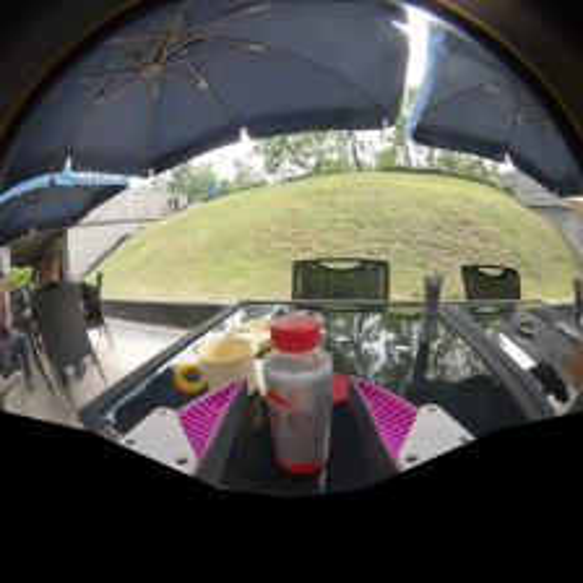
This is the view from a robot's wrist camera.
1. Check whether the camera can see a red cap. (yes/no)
Yes
